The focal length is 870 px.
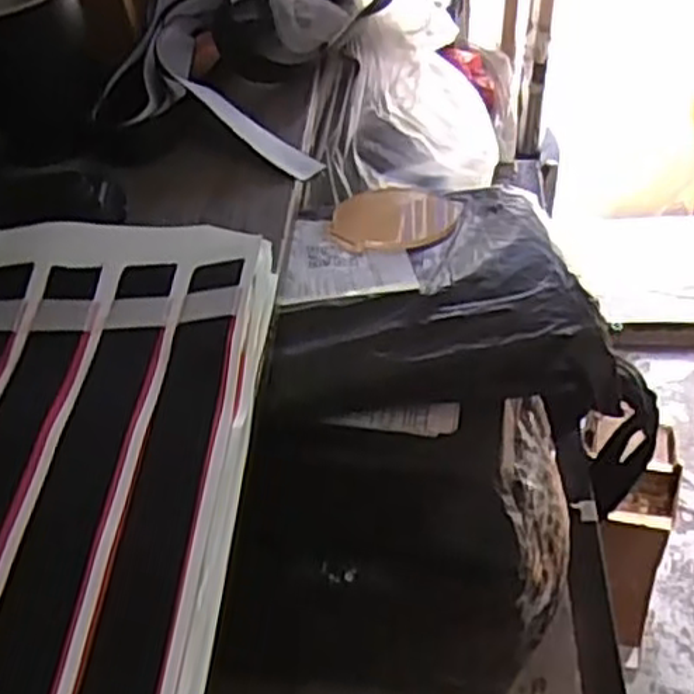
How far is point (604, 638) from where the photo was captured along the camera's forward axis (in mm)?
637

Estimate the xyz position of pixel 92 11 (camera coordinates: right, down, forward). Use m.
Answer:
(-0.159, -0.209, 0.533)

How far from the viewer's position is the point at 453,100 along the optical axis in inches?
26.94

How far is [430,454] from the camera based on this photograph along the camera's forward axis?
0.442 meters

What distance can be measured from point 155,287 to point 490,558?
0.215 metres

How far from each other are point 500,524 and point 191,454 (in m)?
0.158

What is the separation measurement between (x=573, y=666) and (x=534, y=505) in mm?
136

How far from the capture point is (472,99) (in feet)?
2.292

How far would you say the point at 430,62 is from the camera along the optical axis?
67.9 cm

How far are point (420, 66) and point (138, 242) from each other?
33.4 cm

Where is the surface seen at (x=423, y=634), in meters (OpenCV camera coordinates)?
(0.045, 0.169, 0.517)

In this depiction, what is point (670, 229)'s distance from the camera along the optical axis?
2507 mm

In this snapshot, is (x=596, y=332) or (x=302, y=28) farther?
(x=302, y=28)

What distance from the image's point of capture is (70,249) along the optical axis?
1.368ft

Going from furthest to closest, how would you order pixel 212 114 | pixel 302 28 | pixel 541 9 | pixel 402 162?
pixel 541 9
pixel 402 162
pixel 302 28
pixel 212 114

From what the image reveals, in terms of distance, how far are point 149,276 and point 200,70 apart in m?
0.235

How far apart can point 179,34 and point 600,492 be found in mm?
515

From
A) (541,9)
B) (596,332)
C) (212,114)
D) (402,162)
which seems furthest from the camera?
(541,9)

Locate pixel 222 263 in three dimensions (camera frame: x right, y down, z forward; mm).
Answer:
(-58, -39, 402)

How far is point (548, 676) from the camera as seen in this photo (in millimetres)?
587

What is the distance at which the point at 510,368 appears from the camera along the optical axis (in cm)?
45.1

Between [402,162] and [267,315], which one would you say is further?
[402,162]

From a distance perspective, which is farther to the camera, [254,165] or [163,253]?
[254,165]
